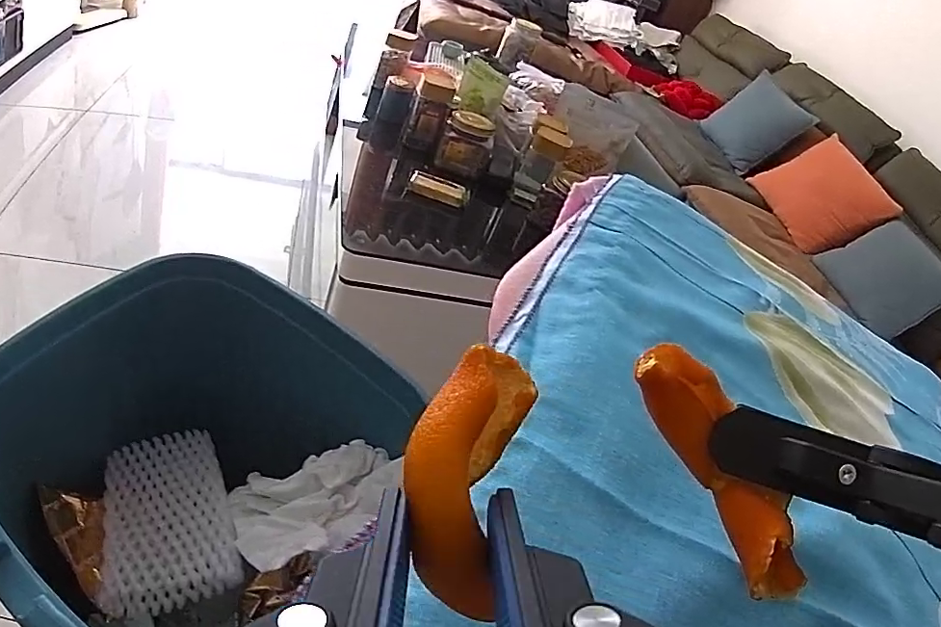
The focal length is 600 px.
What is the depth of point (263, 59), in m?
2.328
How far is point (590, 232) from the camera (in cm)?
35.0
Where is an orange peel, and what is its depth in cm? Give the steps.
Position in the image: (475, 415)
Edge pixels: (437, 596), (485, 346)
Apparent span = sqrt((485 - 437)^2 + (596 - 346)^2) = 255 px
Physical span: about 5.4 cm
Depth = focal length * physical span / apparent span = 600 * 5.4 / 255 = 12.7 cm
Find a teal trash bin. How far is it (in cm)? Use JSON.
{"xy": [191, 341], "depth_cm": 30.1}
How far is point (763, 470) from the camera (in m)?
0.137
